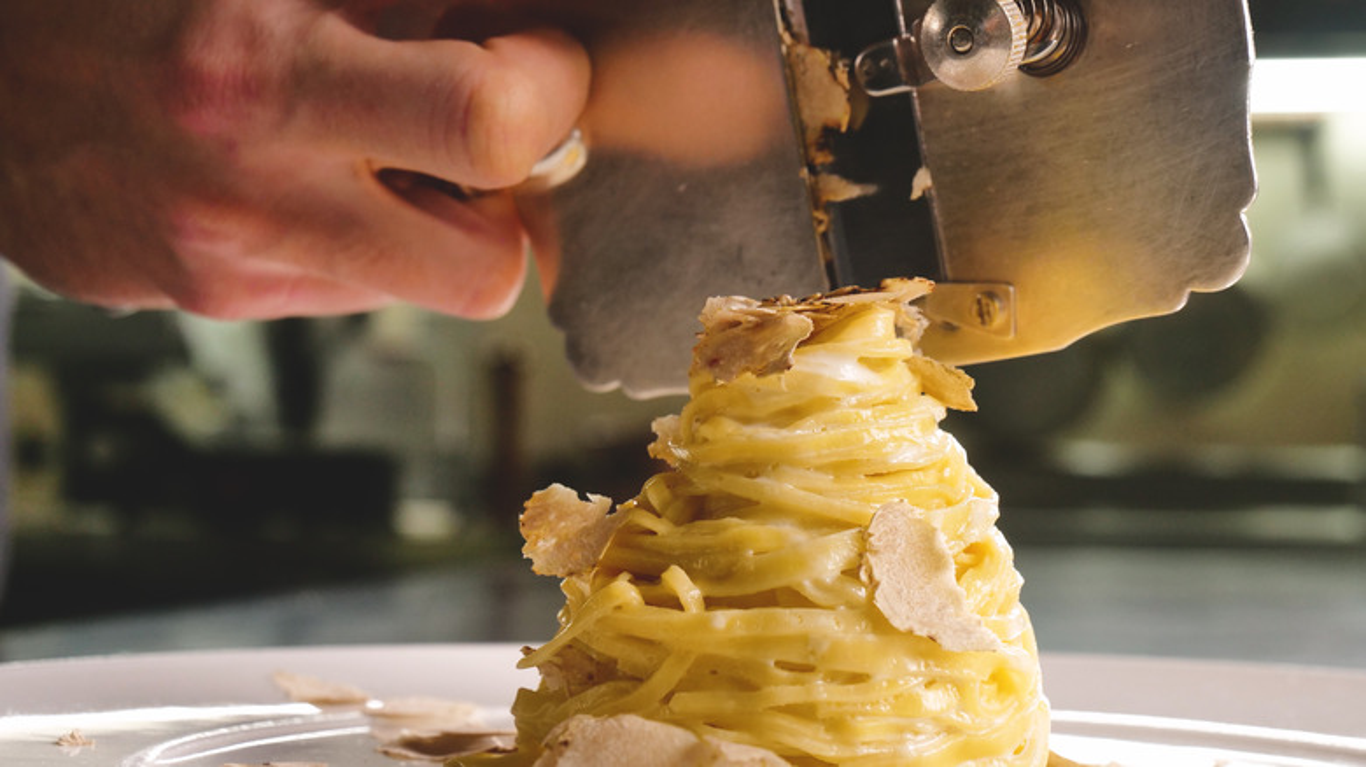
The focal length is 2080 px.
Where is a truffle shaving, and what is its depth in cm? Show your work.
Position in the image: (920, 582)
Edges: (874, 513), (967, 650)
Apparent size = sqrt((967 - 874)^2 + (650 - 513)^2) = 166 px
Real size: about 2.5 cm
Distance from the camera = focal length * real size / apparent size = 2080 * 2.5 / 166 = 31.3 cm
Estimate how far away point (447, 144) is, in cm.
37.7
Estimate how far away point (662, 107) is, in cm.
36.7
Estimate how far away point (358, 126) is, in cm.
39.8
